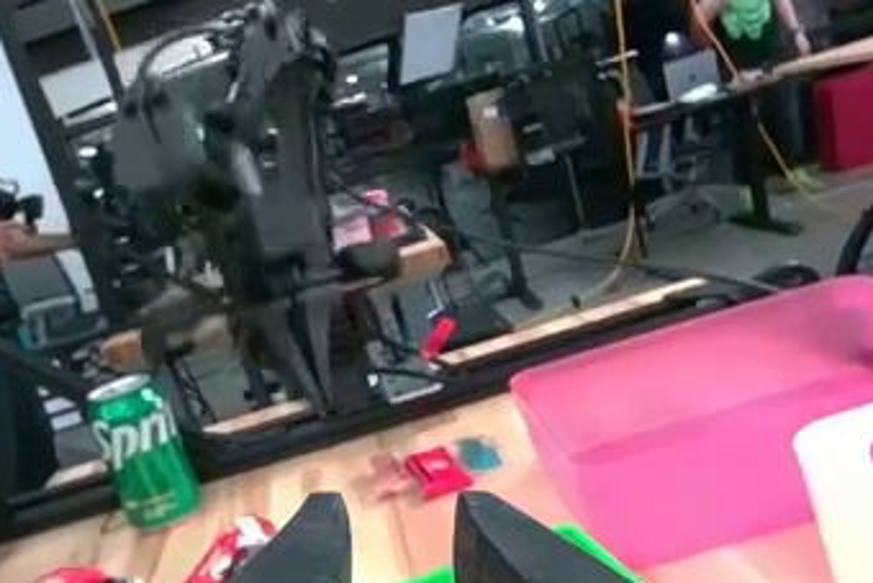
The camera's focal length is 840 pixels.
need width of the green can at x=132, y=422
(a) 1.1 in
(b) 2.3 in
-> b
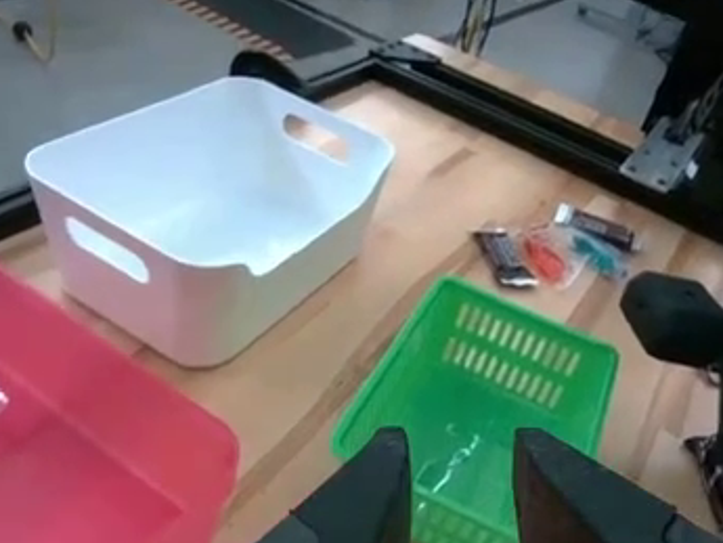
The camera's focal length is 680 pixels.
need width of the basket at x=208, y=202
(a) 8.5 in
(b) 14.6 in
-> a
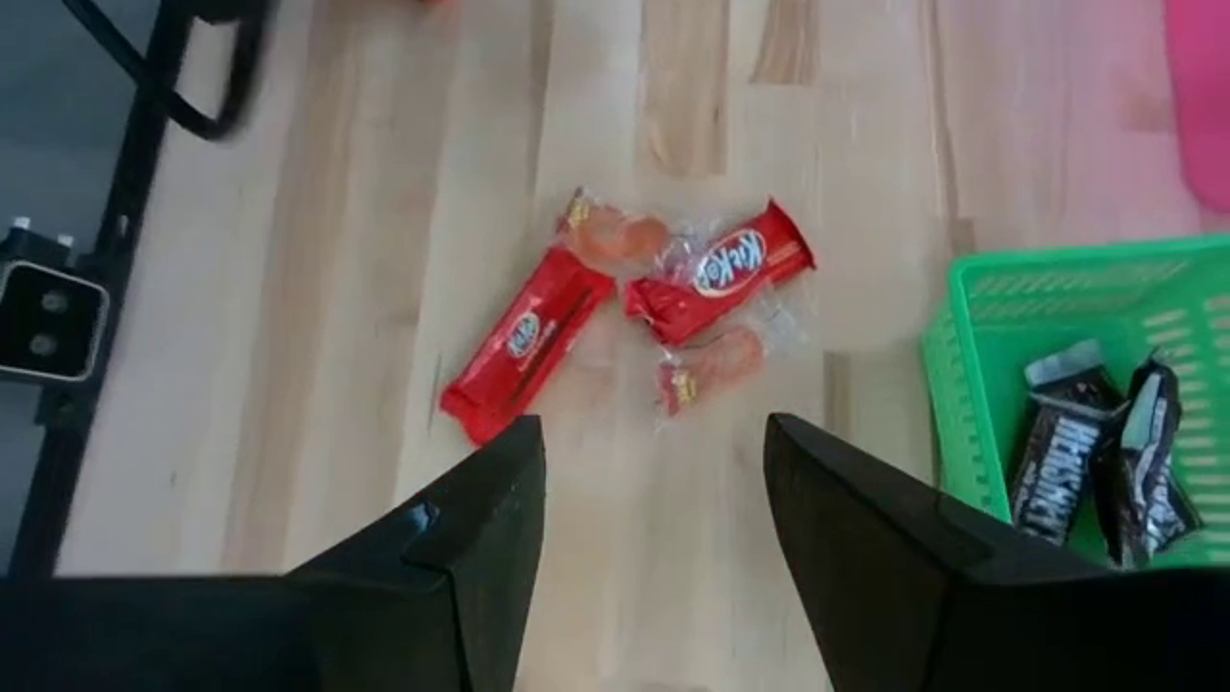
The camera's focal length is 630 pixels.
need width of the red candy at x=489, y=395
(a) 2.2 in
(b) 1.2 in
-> b
